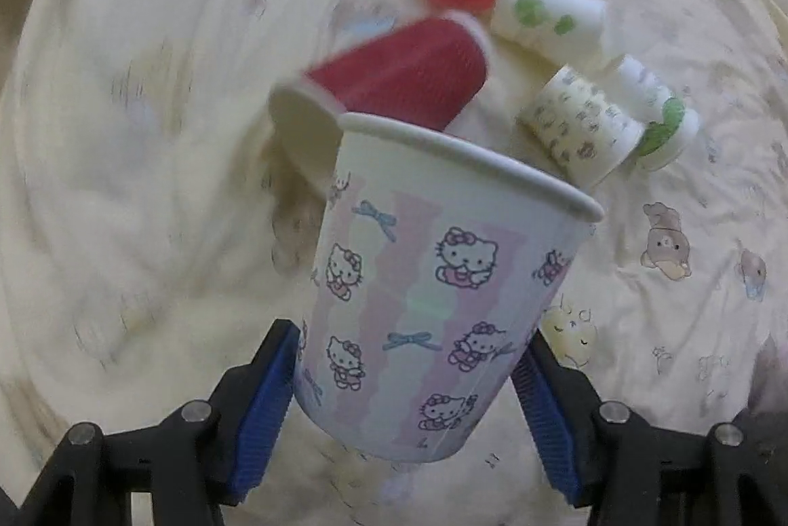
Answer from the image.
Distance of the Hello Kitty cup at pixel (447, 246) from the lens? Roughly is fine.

Somewhere near 3 in.

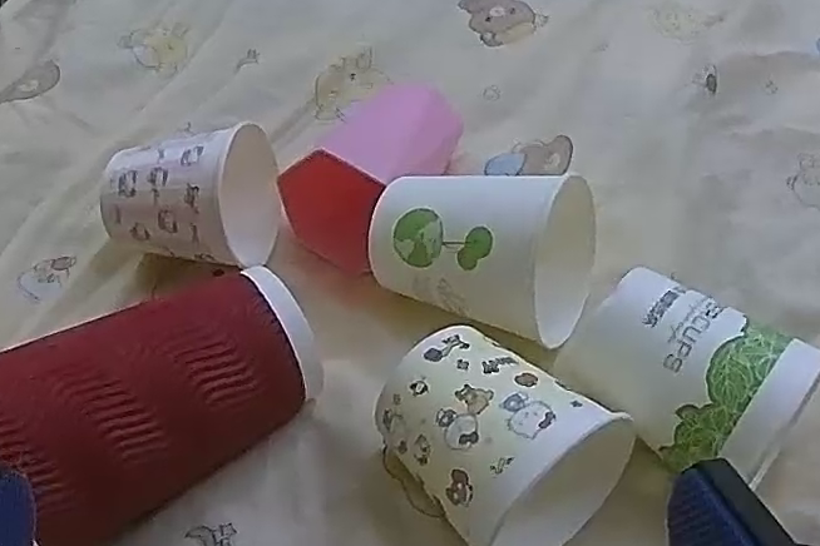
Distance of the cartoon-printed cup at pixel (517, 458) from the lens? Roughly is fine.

Somewhere near 9 in.

